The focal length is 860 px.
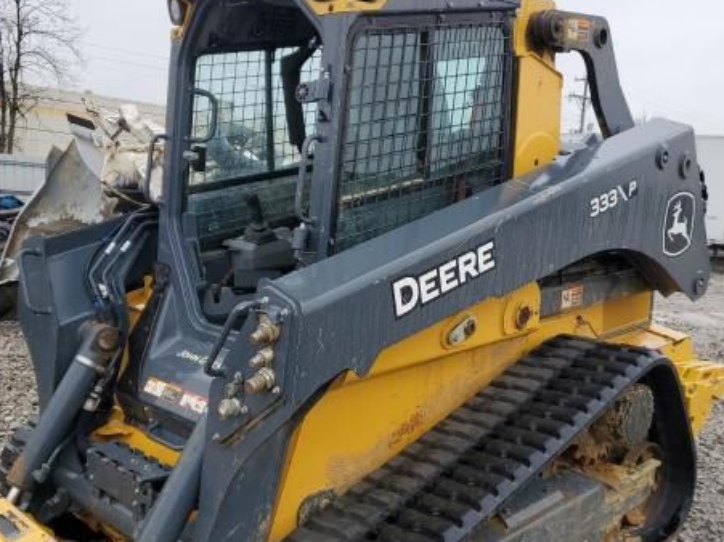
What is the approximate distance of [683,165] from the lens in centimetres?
378

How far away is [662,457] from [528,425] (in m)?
1.31

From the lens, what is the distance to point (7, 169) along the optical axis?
2079 cm

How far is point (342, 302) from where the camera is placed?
239cm

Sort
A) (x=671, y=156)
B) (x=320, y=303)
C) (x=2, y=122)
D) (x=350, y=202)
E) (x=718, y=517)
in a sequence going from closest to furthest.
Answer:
1. (x=320, y=303)
2. (x=350, y=202)
3. (x=671, y=156)
4. (x=718, y=517)
5. (x=2, y=122)

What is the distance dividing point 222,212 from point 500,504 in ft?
6.30

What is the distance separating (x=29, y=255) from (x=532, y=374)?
82.0 inches

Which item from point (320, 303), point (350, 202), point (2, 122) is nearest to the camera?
point (320, 303)

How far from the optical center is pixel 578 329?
3749 mm

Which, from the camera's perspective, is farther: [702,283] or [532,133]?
[702,283]

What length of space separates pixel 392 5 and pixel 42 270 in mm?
1792

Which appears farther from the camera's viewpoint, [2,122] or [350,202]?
[2,122]

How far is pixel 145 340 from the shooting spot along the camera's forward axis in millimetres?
3562

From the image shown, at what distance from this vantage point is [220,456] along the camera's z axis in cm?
243

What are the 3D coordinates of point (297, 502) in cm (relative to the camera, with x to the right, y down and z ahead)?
(-20, 72, 263)

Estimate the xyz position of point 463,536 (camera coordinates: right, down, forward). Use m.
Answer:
(0.30, 0.78, 2.50)

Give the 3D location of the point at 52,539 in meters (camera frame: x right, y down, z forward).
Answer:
(-1.06, 0.92, 2.87)

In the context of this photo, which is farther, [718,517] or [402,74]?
[718,517]

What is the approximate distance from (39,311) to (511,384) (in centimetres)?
195

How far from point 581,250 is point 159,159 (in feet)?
11.7

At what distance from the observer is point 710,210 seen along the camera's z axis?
17896 millimetres

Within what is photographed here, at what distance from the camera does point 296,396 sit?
234 cm

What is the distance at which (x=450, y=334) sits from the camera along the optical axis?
2.90 m
